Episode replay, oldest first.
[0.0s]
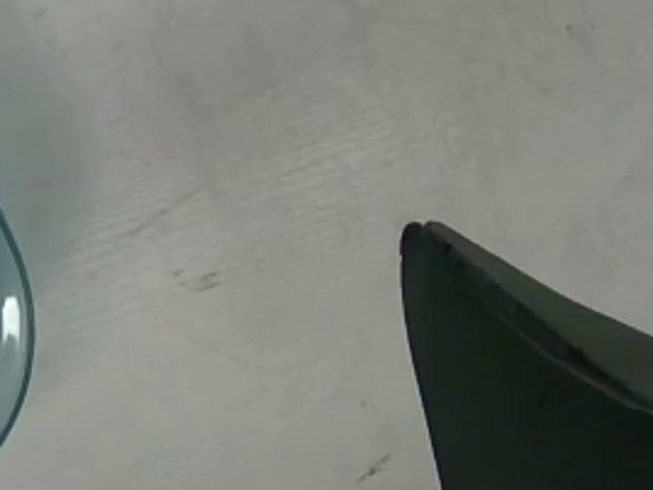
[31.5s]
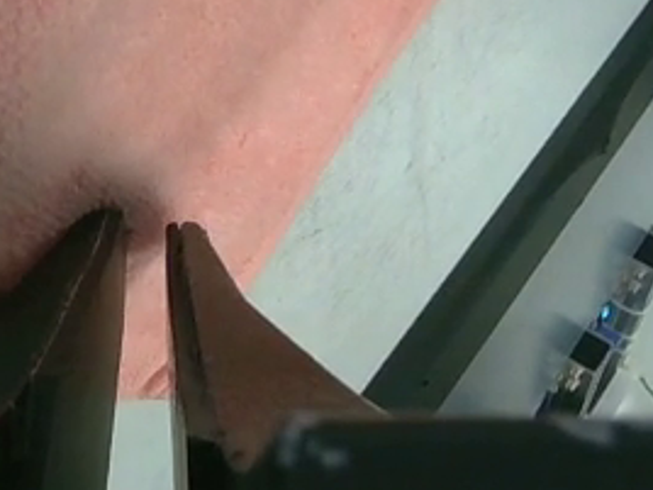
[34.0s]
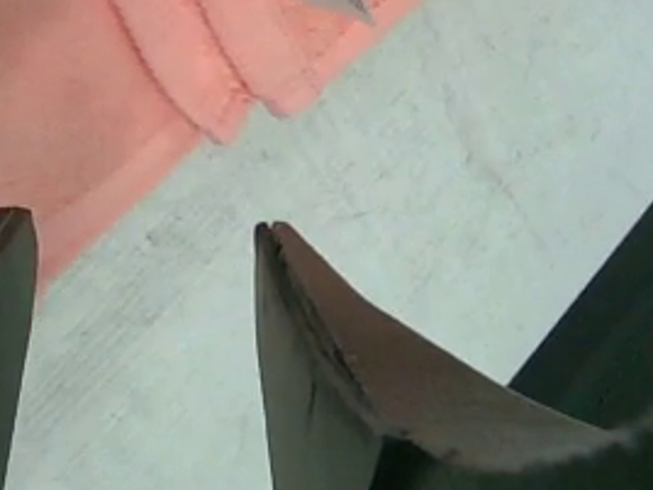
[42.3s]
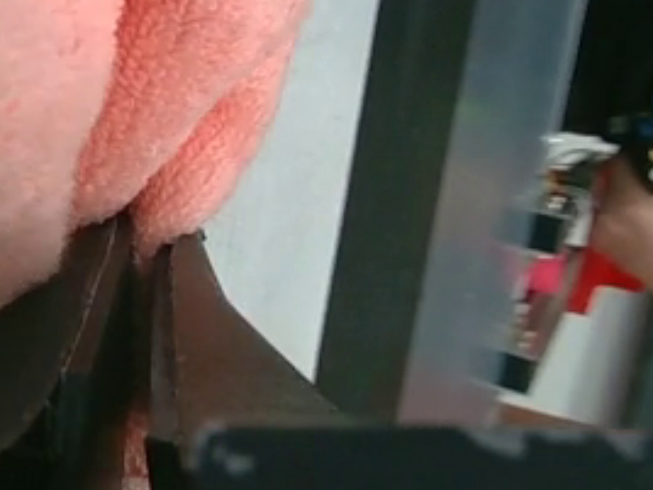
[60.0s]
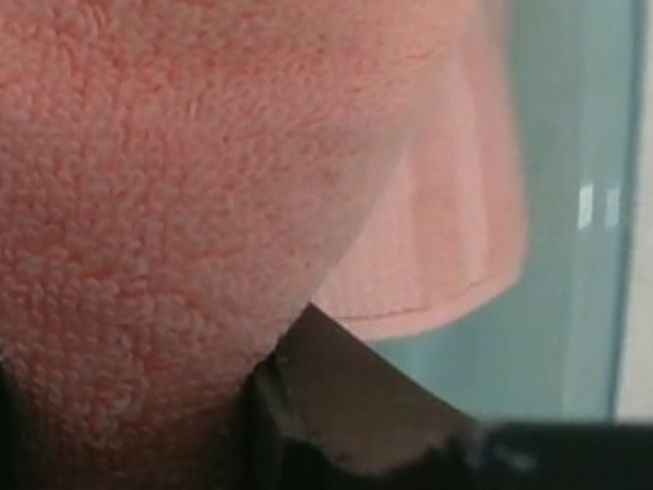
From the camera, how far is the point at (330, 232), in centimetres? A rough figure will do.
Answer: 9 centimeters
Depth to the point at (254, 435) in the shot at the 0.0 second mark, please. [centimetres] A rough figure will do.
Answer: 40 centimeters
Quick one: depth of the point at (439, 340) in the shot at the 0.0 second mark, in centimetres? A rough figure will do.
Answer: 13 centimeters
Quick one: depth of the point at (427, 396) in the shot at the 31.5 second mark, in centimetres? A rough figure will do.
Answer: 45 centimeters
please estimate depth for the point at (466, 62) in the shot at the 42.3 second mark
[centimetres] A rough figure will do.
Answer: 42 centimeters
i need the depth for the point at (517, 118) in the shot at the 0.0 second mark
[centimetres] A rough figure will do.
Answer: 37 centimeters
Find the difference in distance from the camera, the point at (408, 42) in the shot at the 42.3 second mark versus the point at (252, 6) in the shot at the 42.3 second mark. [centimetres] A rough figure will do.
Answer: 21 centimeters
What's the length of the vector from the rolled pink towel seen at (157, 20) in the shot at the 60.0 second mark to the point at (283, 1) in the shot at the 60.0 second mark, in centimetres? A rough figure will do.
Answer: 1 centimeter
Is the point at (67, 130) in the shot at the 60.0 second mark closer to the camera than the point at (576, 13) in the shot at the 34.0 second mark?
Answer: yes
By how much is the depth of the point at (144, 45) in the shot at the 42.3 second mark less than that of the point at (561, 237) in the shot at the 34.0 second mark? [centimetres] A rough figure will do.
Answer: 25 centimeters
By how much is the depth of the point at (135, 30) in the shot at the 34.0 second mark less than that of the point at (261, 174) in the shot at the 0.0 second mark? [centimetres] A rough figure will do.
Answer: 17 centimeters
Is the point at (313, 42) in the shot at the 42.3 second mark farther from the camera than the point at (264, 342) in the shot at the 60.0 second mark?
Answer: yes
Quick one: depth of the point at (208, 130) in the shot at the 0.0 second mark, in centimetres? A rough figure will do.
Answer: 36 centimeters
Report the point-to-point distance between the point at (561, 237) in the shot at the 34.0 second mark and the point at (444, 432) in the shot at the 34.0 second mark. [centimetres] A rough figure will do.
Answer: 30 centimeters
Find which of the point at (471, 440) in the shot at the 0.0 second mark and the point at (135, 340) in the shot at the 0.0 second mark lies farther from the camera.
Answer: the point at (135, 340) in the shot at the 0.0 second mark
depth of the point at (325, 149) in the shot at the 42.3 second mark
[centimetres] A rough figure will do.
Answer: 27 centimeters
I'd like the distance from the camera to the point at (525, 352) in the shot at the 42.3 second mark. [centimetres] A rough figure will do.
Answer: 86 centimeters
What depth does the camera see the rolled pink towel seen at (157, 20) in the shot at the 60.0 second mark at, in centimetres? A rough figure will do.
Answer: 8 centimeters
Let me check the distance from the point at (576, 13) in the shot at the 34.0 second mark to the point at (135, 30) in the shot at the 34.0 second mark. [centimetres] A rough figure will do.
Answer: 17 centimeters
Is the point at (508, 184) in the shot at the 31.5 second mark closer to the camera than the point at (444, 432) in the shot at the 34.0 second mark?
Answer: no
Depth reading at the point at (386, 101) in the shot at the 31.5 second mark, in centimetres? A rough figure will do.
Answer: 23 centimeters
